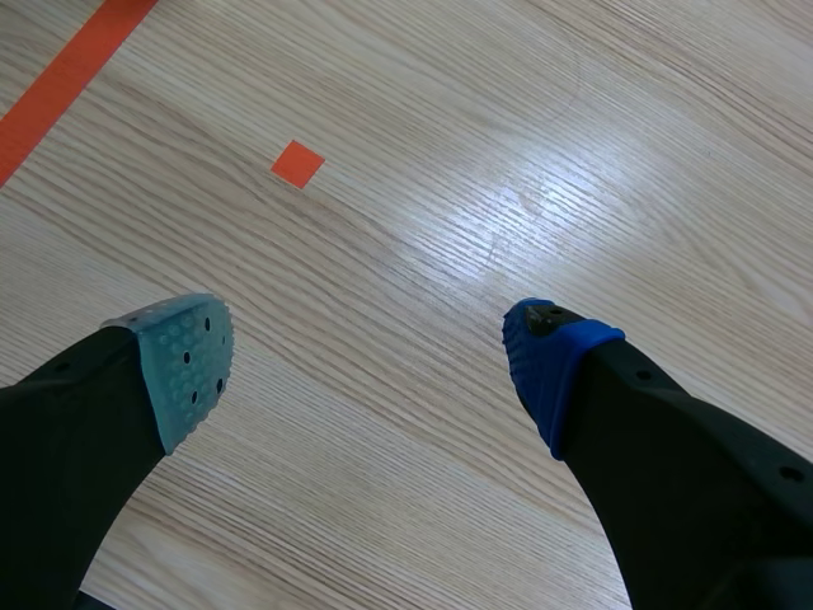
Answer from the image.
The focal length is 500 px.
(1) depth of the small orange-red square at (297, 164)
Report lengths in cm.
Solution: About 25.4 cm
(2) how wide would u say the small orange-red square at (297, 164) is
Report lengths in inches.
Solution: About 0.7 in
